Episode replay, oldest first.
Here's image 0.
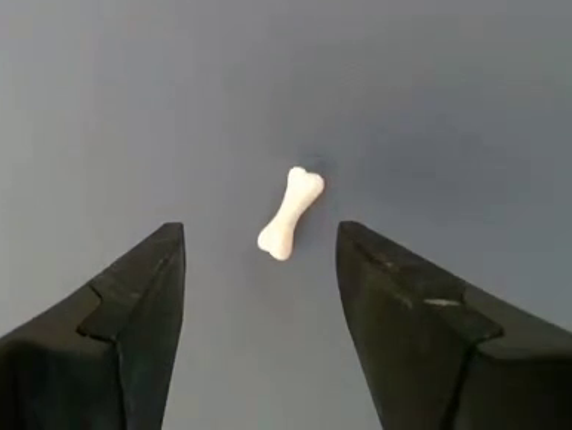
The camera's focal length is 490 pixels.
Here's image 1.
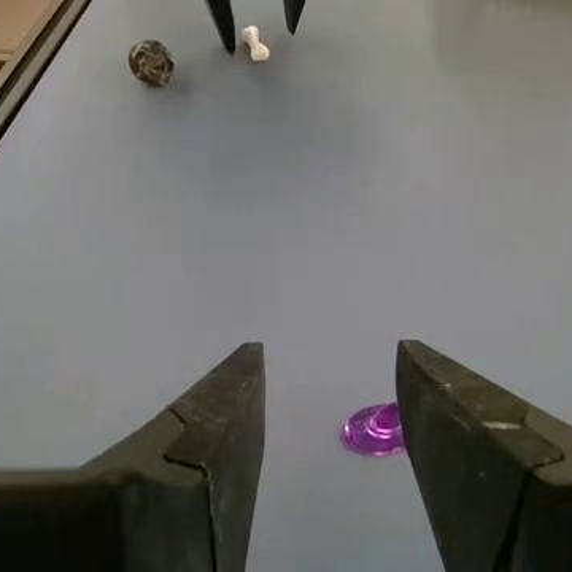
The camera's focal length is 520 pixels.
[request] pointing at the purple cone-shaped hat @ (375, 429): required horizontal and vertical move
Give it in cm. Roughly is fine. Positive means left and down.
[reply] -2, 4
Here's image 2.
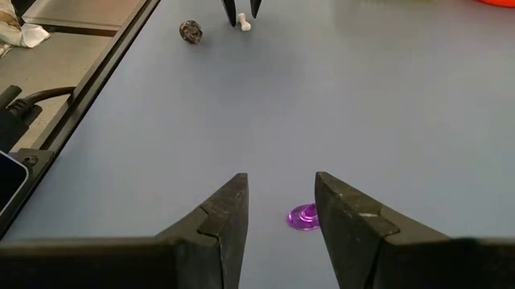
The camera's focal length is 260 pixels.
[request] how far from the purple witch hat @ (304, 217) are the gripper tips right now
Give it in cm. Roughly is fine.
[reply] 5
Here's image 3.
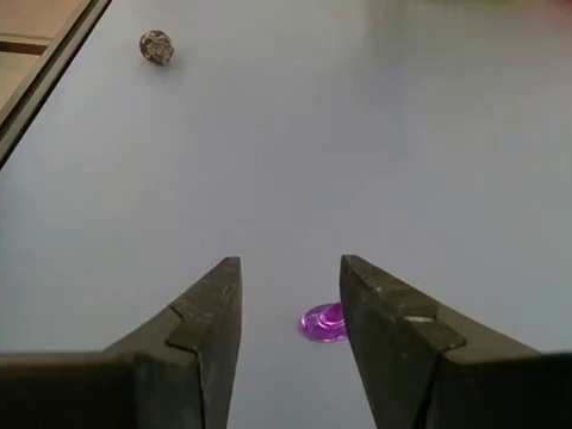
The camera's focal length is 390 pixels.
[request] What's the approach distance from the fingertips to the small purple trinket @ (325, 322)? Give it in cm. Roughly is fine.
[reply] 3
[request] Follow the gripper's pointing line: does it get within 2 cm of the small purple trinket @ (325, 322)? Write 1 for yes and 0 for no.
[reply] 0
